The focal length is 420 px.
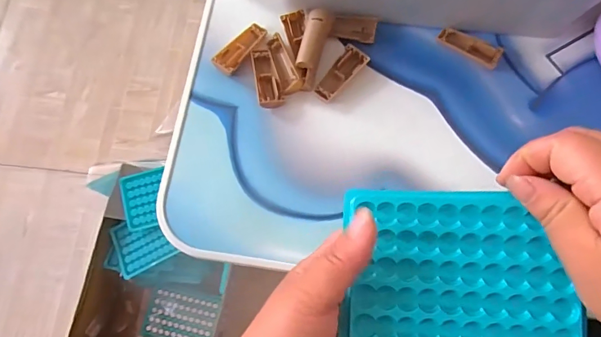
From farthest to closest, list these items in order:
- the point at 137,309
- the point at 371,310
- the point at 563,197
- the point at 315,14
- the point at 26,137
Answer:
the point at 26,137
the point at 137,309
the point at 315,14
the point at 371,310
the point at 563,197

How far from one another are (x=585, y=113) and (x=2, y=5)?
1.218 metres

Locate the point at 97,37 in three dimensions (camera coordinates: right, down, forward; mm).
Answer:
(-469, -304, 982)

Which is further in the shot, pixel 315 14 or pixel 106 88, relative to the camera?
pixel 106 88

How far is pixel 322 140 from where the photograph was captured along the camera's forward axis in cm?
32.8

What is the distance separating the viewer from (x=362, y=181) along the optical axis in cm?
32.0

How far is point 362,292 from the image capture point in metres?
0.237

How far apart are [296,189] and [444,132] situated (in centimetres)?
12.1

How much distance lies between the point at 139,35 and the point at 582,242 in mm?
957

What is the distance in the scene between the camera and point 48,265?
84.5cm

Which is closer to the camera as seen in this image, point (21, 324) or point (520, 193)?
point (520, 193)

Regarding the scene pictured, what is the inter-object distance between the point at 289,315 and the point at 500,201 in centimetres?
13.1

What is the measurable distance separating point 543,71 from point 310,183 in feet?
0.684

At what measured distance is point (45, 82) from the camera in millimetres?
969

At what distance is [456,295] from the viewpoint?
233mm

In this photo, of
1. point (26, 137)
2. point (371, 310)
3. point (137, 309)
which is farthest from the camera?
point (26, 137)

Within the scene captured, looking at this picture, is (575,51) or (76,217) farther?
(76,217)

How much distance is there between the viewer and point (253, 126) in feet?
1.086

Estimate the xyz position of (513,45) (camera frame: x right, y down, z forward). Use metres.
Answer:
(0.172, -0.099, 0.343)

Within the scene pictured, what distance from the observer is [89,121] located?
0.924 metres

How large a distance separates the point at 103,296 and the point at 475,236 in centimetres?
68.1

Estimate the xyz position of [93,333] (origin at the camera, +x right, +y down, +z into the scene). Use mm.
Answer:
(-350, 281, 719)

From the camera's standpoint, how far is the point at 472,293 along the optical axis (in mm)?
231
